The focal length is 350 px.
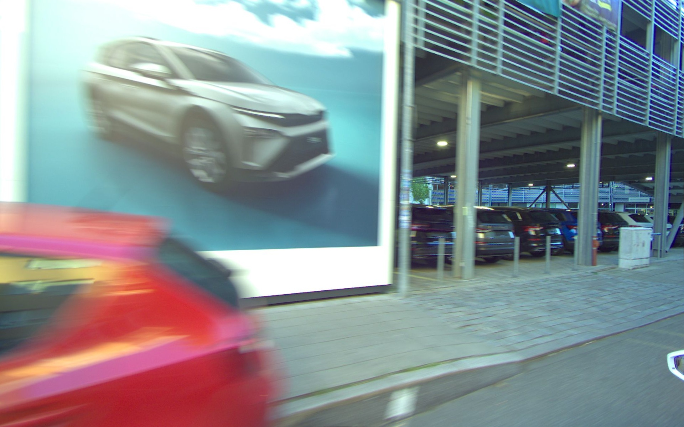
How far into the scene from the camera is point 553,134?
643 inches

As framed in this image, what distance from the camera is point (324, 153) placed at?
5447 millimetres

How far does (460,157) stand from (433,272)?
8.58 feet

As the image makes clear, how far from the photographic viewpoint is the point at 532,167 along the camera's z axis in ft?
91.9

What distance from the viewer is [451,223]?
343 inches

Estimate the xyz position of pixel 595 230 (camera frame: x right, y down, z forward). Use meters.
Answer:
(8.84, 0.47, 12.38)

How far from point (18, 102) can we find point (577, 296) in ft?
28.3

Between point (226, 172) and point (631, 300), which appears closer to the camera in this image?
point (226, 172)

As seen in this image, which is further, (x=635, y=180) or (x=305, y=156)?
(x=635, y=180)

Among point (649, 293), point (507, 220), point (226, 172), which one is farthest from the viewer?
point (507, 220)

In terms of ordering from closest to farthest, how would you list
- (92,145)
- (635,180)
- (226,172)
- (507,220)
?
(92,145), (226,172), (507,220), (635,180)

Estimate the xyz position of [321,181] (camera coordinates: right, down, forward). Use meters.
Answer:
(-0.36, -0.52, 5.42)

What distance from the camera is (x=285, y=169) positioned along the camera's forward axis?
200 inches

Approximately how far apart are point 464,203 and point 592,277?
3657 mm

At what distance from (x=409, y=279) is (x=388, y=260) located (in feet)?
3.99

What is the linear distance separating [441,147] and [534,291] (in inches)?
664

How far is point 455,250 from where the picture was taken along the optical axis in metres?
7.98

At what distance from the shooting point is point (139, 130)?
416 centimetres

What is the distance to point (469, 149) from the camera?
7.66 m

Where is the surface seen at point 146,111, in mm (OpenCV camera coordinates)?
(-2374, -1211, 4202)

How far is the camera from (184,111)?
14.5ft

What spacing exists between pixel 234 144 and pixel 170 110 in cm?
84

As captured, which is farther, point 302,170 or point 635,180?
point 635,180
